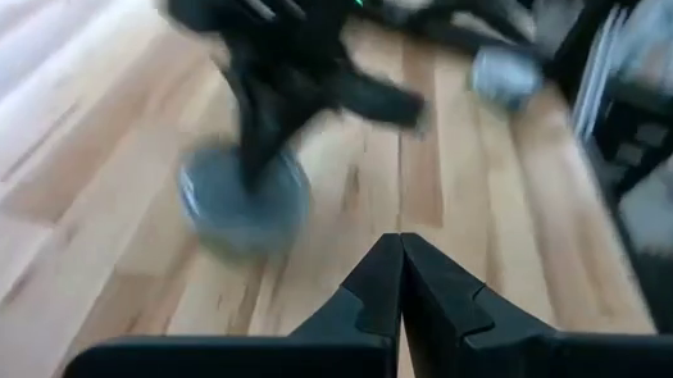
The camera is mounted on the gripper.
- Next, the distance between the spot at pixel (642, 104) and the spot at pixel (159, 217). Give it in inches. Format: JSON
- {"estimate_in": 24.8}
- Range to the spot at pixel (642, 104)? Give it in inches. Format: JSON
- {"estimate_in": 21.8}
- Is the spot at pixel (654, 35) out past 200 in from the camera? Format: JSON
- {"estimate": false}
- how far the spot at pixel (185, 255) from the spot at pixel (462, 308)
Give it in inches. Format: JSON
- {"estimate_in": 9.6}
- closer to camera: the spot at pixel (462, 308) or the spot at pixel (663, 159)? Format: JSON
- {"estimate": "spot at pixel (462, 308)"}
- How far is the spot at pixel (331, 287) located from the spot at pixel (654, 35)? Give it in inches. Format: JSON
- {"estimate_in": 128.2}
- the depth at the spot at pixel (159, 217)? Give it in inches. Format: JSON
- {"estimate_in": 11.4}
